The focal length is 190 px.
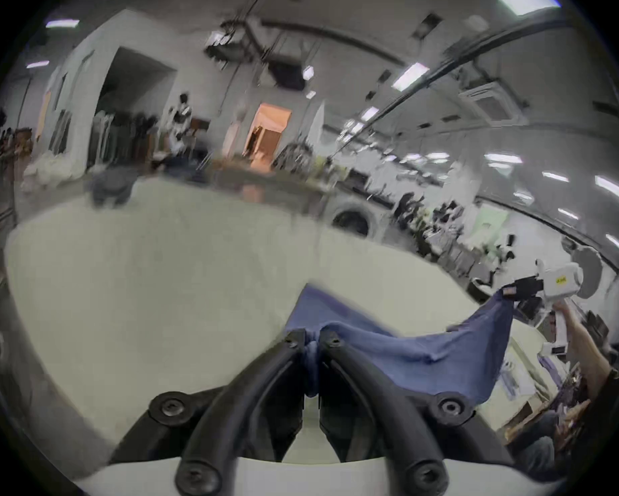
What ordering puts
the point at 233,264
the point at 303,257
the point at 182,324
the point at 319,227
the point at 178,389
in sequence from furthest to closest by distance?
1. the point at 319,227
2. the point at 303,257
3. the point at 233,264
4. the point at 182,324
5. the point at 178,389

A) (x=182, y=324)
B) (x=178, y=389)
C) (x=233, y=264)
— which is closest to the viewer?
(x=178, y=389)

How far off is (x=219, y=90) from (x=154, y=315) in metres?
5.728

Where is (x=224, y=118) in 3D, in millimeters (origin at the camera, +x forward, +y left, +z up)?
(4179, 2384, 3615)

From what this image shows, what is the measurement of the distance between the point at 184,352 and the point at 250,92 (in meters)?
6.826

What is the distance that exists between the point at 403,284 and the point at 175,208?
1003mm

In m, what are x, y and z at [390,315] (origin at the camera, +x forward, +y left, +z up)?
(0.543, -0.255, -0.212)

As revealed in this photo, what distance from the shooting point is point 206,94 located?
3.239 meters

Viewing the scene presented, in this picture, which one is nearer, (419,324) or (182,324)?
(182,324)

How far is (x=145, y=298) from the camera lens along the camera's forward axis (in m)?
0.280

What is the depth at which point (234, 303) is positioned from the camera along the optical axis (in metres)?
0.378

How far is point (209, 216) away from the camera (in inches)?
25.60

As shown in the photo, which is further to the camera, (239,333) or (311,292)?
(311,292)

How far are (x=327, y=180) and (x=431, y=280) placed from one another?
1007mm

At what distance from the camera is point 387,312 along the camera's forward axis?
555 mm

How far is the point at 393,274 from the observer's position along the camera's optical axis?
34.20 inches

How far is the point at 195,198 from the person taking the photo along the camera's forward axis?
74.9 centimetres

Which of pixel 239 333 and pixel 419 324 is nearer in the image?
pixel 239 333

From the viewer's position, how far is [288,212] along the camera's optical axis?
1.109 meters

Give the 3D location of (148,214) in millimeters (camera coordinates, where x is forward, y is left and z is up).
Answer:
(489, 546, 112)

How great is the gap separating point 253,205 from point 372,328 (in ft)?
2.702

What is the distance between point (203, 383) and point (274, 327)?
181mm

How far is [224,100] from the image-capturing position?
381.7 centimetres
